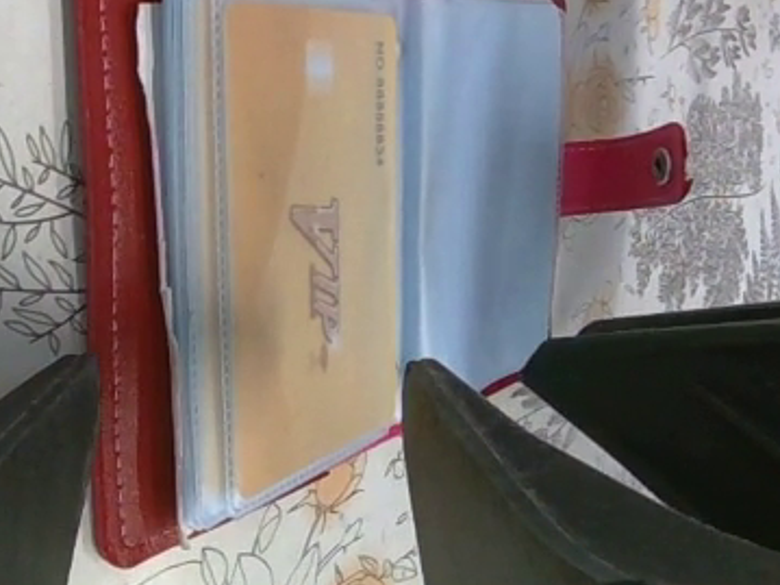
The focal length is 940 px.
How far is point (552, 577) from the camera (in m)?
0.075
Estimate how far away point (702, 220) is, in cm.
37.5
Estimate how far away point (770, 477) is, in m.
0.199
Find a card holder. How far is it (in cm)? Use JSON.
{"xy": [618, 172], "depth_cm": 24.7}
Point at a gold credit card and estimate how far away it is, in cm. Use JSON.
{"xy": [311, 57], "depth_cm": 17.0}
